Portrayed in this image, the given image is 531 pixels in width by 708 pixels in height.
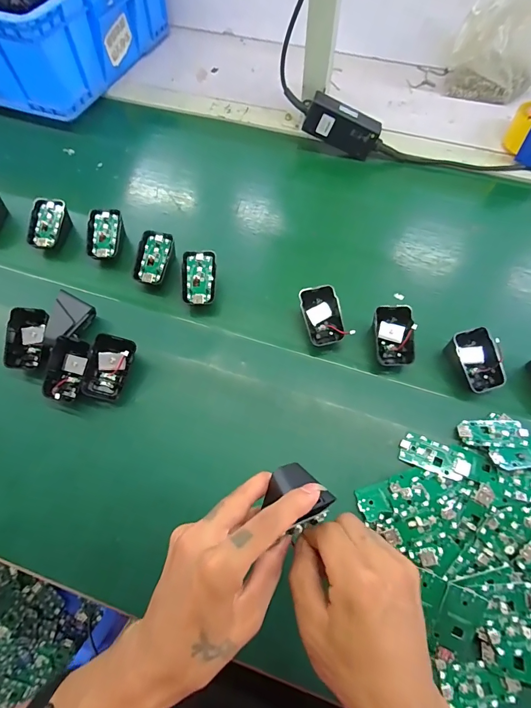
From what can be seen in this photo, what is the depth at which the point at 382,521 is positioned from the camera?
1.140 ft

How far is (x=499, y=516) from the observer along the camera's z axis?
0.330m

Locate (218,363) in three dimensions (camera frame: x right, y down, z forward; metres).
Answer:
(-0.055, 0.012, 0.435)

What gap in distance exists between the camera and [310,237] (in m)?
0.694

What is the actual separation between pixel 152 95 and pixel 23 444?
0.652 m

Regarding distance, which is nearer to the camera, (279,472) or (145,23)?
(279,472)

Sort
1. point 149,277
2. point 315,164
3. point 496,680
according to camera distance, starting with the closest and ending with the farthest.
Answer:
point 496,680, point 149,277, point 315,164

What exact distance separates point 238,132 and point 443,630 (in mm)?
739

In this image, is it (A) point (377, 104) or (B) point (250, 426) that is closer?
(B) point (250, 426)

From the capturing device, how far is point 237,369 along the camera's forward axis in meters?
0.431

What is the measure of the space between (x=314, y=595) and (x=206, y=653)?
2.87 inches

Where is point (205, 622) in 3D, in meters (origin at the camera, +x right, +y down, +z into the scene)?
(-0.035, 0.157, 0.215)

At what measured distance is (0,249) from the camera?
53.8 cm

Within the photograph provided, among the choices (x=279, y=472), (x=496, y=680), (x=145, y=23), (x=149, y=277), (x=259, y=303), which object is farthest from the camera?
(x=145, y=23)

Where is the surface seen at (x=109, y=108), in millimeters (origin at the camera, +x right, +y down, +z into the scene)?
(-303, -476, 711)

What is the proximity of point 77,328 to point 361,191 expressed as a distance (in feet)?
1.674

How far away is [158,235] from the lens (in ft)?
1.581

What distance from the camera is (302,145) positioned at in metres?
0.635

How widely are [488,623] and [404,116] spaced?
74.1 cm

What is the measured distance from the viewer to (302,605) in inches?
9.37

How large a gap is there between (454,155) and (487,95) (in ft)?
0.536

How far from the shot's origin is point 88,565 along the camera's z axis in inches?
13.76

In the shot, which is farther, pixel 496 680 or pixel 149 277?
pixel 149 277
